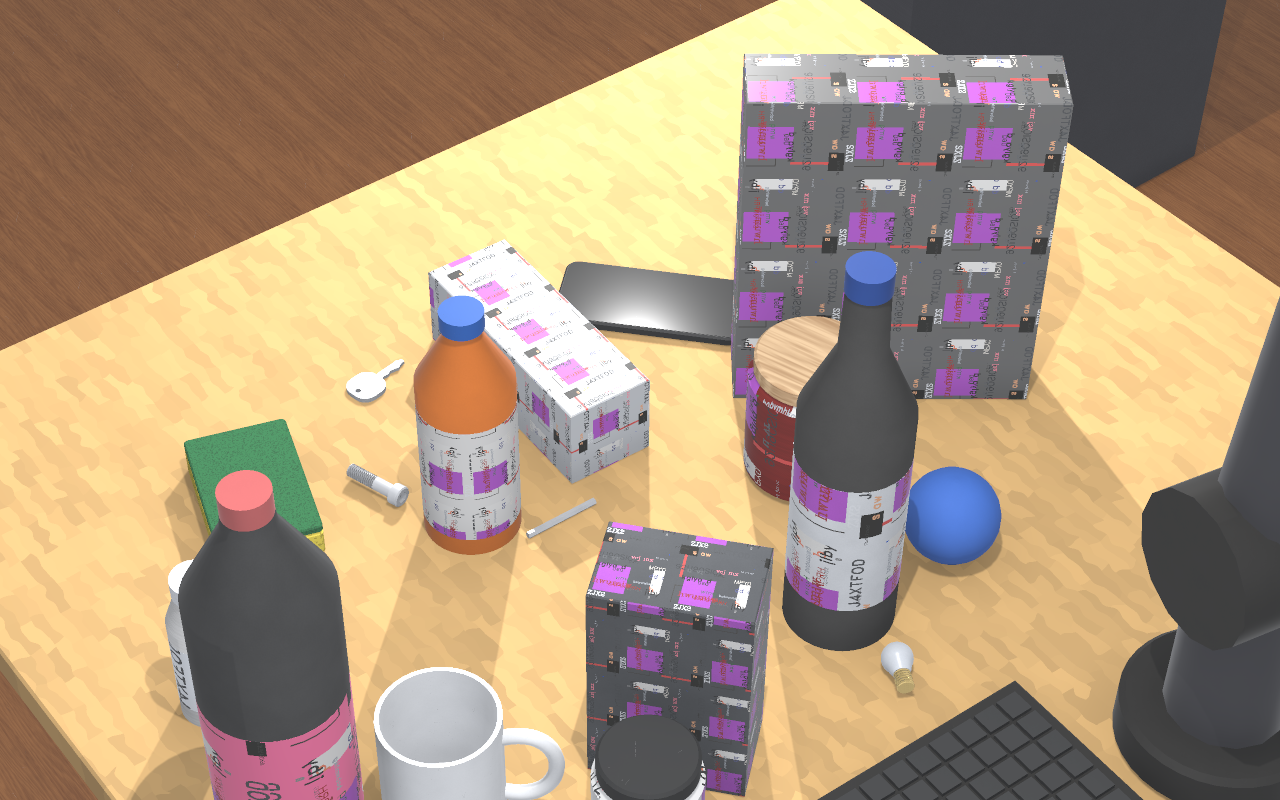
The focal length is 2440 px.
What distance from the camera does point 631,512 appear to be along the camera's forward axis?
67.17 inches

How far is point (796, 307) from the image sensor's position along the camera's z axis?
172.9 cm

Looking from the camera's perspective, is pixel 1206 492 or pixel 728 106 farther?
pixel 728 106

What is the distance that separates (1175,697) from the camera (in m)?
1.520

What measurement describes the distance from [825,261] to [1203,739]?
42.1 centimetres

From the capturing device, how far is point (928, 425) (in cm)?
177.2

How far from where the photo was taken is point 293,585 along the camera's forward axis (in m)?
1.308

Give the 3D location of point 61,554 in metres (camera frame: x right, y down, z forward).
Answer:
(-0.397, 0.106, 1.673)

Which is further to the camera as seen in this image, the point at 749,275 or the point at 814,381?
the point at 749,275

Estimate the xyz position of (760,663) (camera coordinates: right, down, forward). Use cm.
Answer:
(7.4, 16.1, 149.2)

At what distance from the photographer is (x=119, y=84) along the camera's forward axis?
3.445 metres

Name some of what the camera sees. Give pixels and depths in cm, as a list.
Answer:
- box (680, 642): 144.0 cm

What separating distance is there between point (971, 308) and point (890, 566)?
0.243 m

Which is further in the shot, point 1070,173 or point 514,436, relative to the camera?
point 1070,173

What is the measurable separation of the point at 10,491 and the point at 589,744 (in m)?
0.478

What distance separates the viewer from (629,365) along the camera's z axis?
67.64 inches

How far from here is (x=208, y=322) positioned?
72.72 inches

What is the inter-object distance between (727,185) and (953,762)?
611 mm
